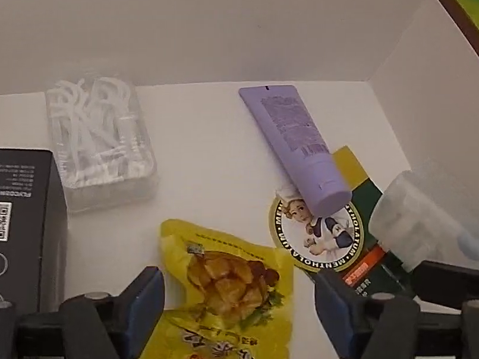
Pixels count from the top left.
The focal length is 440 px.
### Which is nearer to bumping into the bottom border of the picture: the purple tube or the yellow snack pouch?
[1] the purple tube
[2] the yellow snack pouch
2

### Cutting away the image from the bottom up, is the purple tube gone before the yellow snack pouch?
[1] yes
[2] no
2

